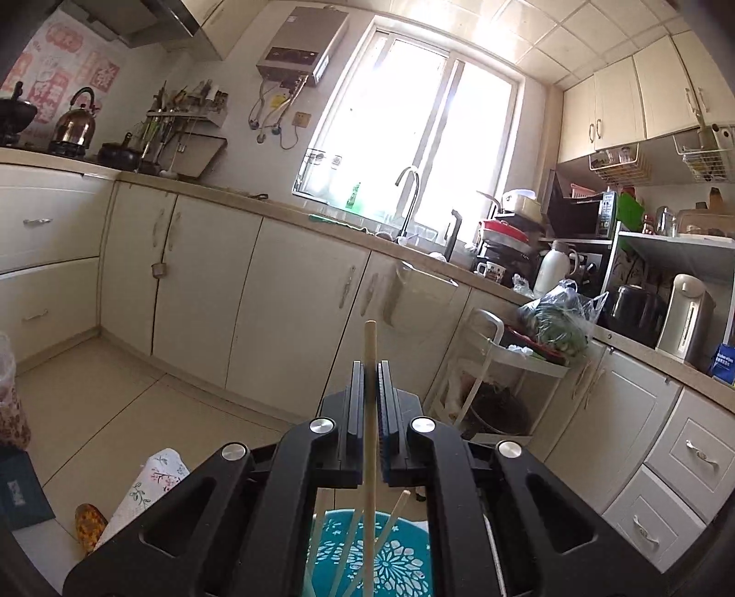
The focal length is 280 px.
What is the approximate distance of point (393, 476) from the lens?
0.211 feet

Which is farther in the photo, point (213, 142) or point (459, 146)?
point (459, 146)

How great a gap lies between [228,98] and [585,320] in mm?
1928

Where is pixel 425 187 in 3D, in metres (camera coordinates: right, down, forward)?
(0.323, -0.608, 1.435)

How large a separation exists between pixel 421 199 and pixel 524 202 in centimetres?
55.4

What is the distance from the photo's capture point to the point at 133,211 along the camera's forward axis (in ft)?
2.561

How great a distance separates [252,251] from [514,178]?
1.440 metres

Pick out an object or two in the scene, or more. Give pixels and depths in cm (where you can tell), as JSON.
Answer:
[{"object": "counter", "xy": [321, 225], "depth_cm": 85.1}, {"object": "floral tablecloth", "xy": [151, 482]}, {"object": "window", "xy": [404, 137]}, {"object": "teal basket", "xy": [395, 560]}, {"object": "wooden chopstick", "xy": [370, 413]}]

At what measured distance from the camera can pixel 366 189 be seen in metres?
1.386

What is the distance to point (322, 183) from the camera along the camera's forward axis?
136.7cm

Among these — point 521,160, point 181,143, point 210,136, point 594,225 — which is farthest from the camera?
point 521,160

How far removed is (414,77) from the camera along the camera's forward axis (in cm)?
130.7

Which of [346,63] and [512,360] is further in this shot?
[346,63]

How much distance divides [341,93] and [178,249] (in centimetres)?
118.8

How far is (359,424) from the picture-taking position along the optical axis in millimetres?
83

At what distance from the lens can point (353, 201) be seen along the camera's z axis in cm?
138.7

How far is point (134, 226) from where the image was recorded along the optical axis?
2.603ft

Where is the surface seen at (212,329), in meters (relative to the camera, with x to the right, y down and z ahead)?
(-0.543, 0.110, 0.894)
